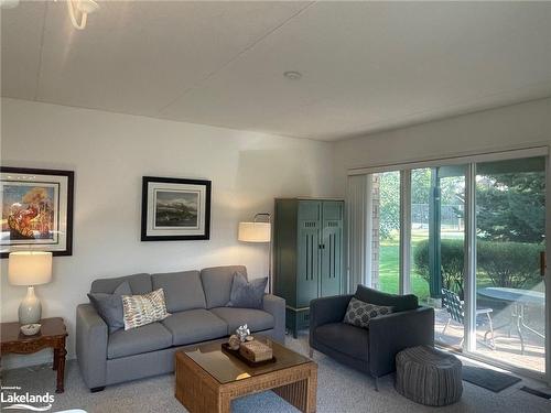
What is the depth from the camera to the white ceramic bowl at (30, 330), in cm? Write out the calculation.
Edges: (20, 329), (41, 327)
Real span across the view ≈ 17.7 cm
Span in pixels = sqrt((41 - 20)^2 + (329 - 327)^2) = 21 px
Focal length ≈ 380 px
Distance from the camera = focal length * real span / span in pixels = 380 * 17.7 / 21 = 320.3 cm
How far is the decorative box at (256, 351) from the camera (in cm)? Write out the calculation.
Edges: (238, 351), (272, 351)
Real span across the view ≈ 25.8 cm
Span in pixels = 272 - 238 = 34 px
Distance from the camera = focal length * real span / span in pixels = 380 * 25.8 / 34 = 288.4 cm
